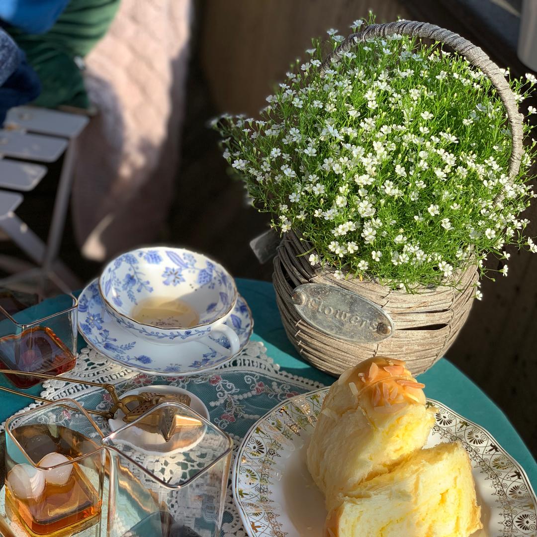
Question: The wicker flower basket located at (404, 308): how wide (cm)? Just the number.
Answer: 15

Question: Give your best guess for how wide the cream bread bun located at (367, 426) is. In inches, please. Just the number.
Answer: 3

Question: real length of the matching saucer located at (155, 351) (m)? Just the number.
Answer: 0.14

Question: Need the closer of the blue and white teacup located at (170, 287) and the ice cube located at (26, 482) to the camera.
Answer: ice cube

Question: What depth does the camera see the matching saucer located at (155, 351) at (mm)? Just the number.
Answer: 830

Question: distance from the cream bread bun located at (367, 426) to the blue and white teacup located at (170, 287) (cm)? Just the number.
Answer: 27

